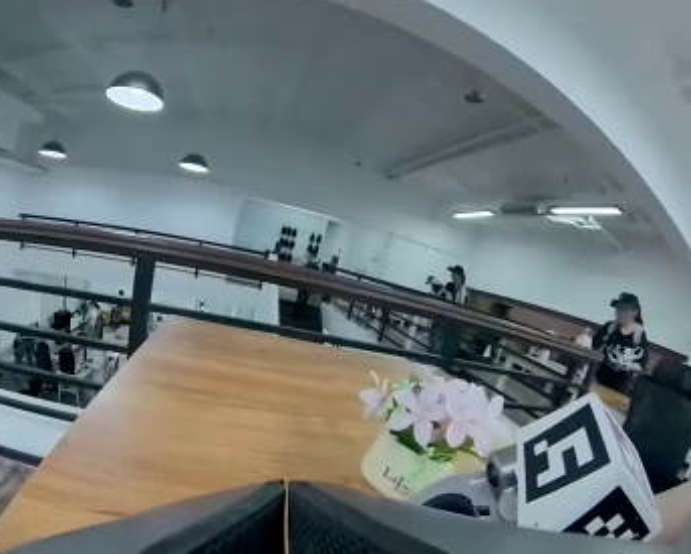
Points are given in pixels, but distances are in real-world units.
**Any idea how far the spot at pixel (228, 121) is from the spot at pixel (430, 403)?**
239.1 in

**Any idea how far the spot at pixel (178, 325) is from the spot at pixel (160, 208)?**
222.4 in

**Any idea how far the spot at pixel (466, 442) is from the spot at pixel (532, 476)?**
6.4 in

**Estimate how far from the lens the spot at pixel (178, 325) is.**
30.1 in

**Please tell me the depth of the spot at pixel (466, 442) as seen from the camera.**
11.7 in

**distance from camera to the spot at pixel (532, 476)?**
5.8 in

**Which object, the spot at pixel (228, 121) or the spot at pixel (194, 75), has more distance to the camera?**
the spot at pixel (228, 121)

